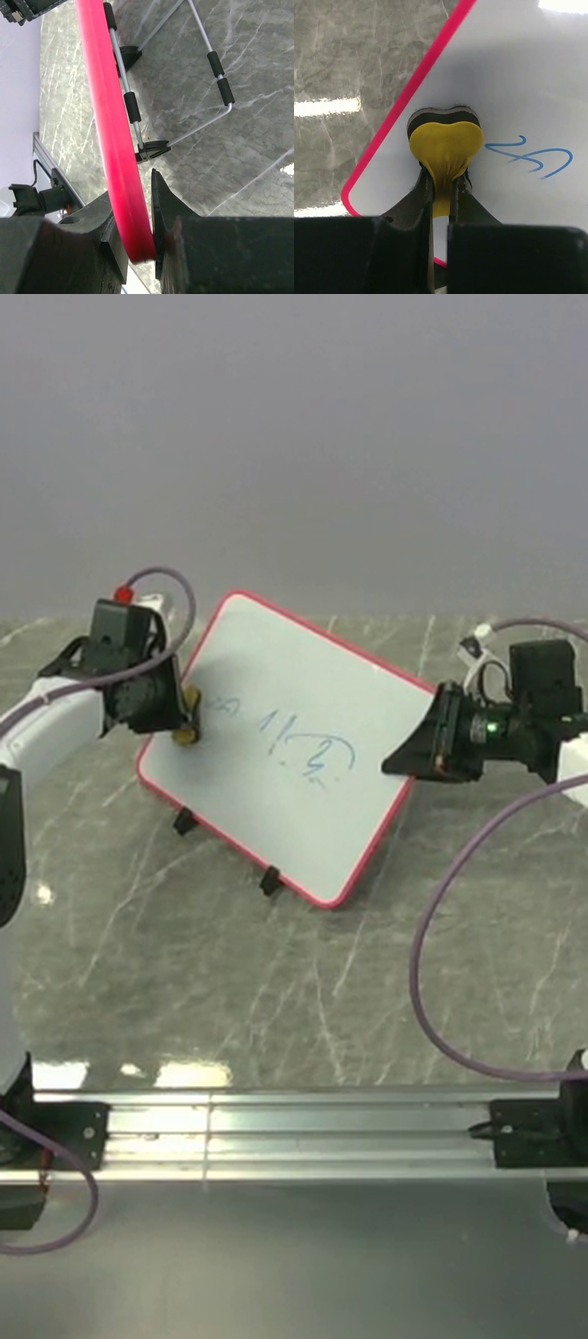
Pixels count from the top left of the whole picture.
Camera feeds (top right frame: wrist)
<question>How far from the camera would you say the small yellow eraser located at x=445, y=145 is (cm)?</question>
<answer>12.2</answer>
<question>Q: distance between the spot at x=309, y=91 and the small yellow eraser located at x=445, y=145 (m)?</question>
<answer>0.134</answer>
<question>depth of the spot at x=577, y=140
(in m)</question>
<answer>0.136</answer>
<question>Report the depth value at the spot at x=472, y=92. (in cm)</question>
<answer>12.9</answer>
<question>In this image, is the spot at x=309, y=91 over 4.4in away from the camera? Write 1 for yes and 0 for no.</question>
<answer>1</answer>
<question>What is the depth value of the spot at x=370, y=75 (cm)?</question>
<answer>20.2</answer>
